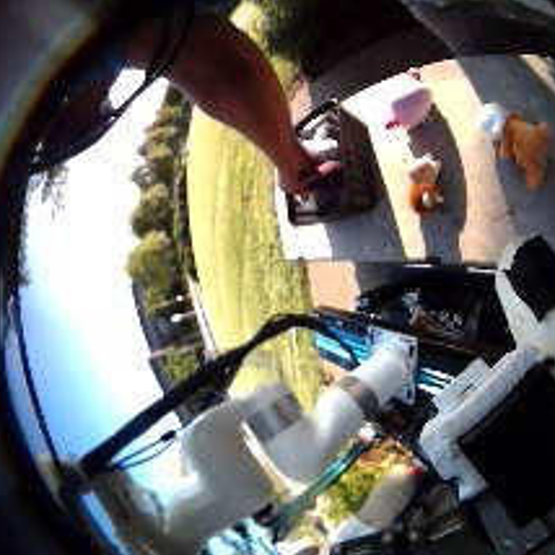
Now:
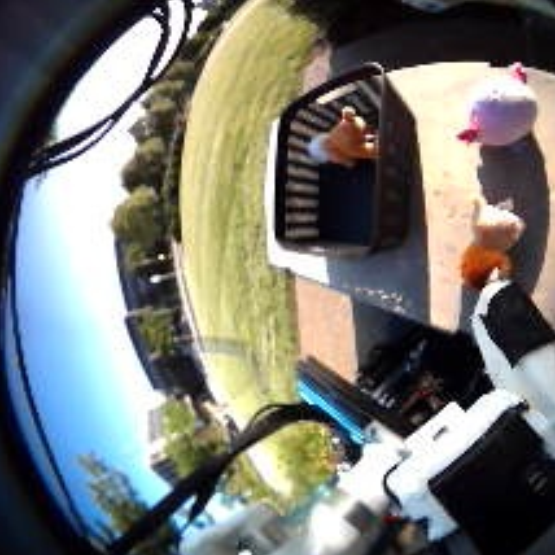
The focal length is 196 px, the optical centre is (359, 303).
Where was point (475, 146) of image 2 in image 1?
[403, 130]
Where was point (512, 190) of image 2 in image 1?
[431, 148]
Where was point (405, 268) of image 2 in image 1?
[380, 223]
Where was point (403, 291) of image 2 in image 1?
[382, 240]
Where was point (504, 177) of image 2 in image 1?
[425, 142]
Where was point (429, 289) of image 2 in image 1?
[399, 232]
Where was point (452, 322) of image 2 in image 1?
[421, 251]
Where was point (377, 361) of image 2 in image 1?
[371, 292]
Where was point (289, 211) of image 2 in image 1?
[296, 204]
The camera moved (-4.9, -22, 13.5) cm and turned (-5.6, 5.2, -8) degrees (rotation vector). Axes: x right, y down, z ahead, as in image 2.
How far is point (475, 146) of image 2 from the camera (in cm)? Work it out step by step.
Same point in image 1: (403, 130)
Lens distortion: too large to triangulate
Depth by eye ≈ 25.4 cm
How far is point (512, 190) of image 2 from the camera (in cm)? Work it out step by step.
Same point in image 1: (431, 148)
Lens distortion: too large to triangulate
Depth by eye ≈ 24.6 cm
